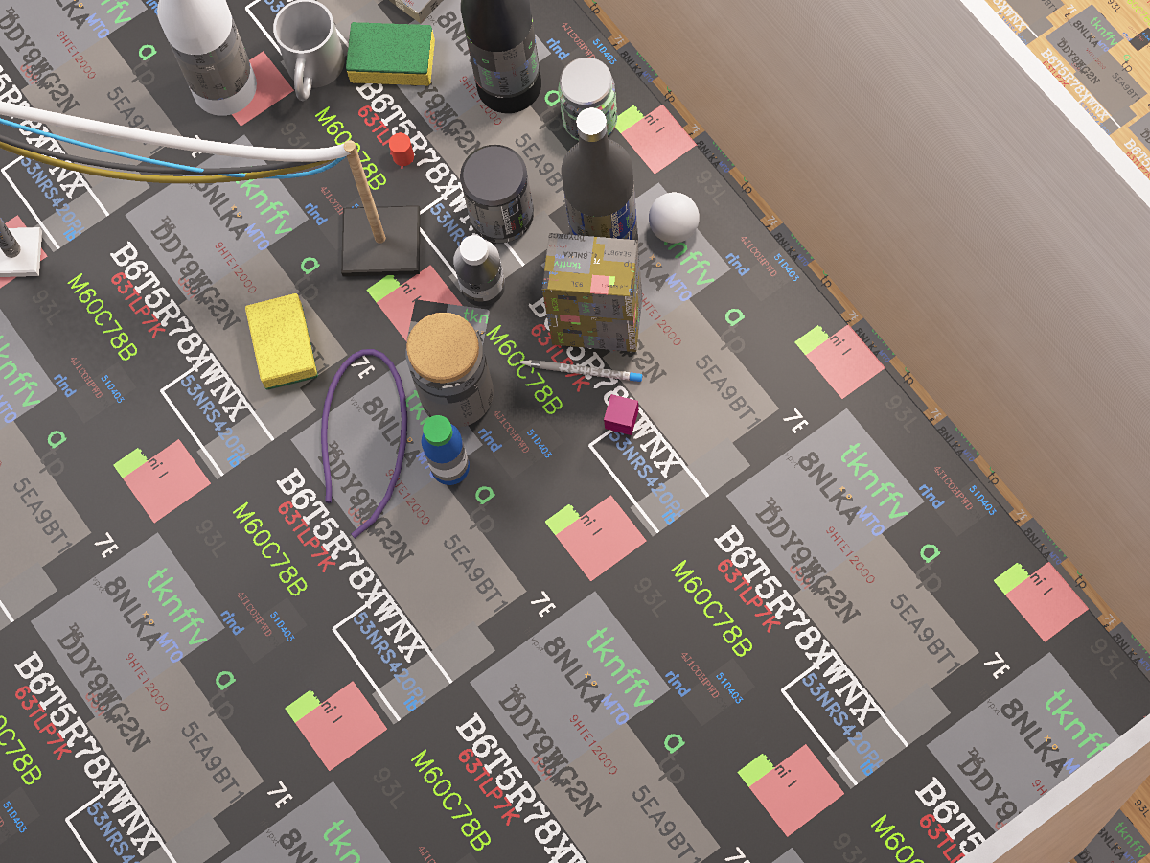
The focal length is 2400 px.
### Camera distance of the ball at 674,218? Measure in m.
2.66

### Could you work out the distance between the cube at 621,414 and the box at 592,291? Measure in m.
0.16

### What's the distance from my viewpoint to the cube at 621,414? Measure in m.
2.61

### How far is it from pixel 619,416 over to the jar at 586,92? Measure in m.
0.37

### Estimate, in the real 3D scene, the distance from pixel 422,394 to the ball at 674,218. Measure in m.
0.35

### How much distance separates the camera from the jar at 586,92? Measure in m.
2.67

